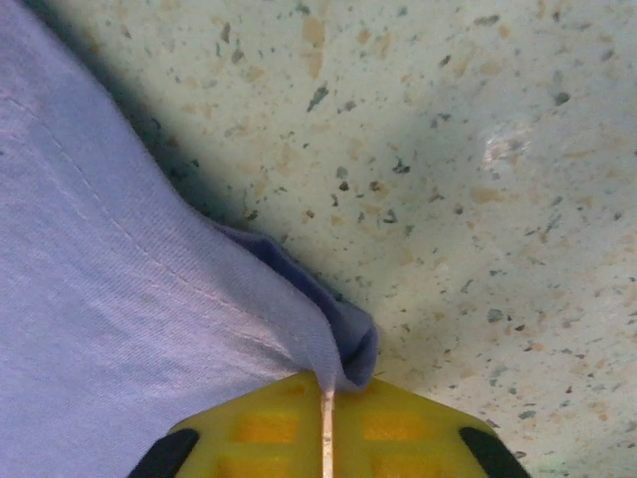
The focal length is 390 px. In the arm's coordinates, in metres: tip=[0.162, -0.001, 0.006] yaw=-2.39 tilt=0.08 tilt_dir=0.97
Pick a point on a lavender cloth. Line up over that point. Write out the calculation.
Lavender cloth: at (146, 313)
Spot straight below the gripper: (325, 387)
Error right in the image ~ -0.037 m
Error up in the image ~ 0.024 m
Image right, in the arm's axes = (cos(yaw), sin(yaw)) = (cos(-2.39), sin(-2.39)) = (-0.731, -0.683)
Image up, in the arm's axes = (-sin(yaw), cos(yaw)) = (0.683, -0.731)
Move = error right * image right + error up * image up = -0.037 * (-0.731, -0.683) + 0.024 * (0.683, -0.731) = (0.043, 0.008) m
New position = tip + move = (0.162, -0.001) + (0.043, 0.008) = (0.205, 0.007) m
Distance to move = sqrt(0.043**2 + 0.008**2) = 0.044 m
Lined up before moving (within 0.02 m)? 0.044 >= 0.02, so no
